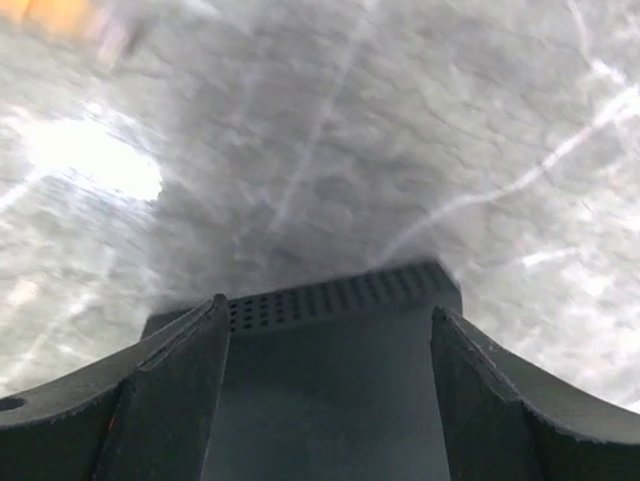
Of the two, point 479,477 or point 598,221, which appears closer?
point 479,477

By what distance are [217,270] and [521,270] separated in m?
0.108

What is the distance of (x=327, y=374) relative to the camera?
172mm

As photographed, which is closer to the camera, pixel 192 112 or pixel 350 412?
pixel 192 112

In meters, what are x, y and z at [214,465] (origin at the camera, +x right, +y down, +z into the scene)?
(-0.038, 0.081, 0.186)

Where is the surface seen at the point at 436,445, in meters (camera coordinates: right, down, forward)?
(0.044, 0.077, 0.189)

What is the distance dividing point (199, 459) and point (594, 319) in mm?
157

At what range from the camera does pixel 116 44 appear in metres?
0.143

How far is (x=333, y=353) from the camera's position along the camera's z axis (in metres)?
0.169

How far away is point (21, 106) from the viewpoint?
146 millimetres

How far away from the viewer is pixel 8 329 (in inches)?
6.69

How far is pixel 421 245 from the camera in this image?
0.176m

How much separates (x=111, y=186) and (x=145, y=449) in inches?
3.50

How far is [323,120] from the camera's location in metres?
0.156

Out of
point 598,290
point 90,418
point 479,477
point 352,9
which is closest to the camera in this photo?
point 90,418

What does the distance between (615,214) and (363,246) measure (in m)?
0.093

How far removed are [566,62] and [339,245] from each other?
9.2cm

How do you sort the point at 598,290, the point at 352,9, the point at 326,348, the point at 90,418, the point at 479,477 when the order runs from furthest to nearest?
the point at 598,290 → the point at 326,348 → the point at 352,9 → the point at 479,477 → the point at 90,418

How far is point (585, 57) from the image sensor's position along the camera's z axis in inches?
6.22

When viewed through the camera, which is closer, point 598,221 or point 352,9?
point 352,9

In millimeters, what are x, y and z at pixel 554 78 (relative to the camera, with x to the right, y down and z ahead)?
(74, -51, 159)

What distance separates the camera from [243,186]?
16.1 centimetres

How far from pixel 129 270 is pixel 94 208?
0.022 m
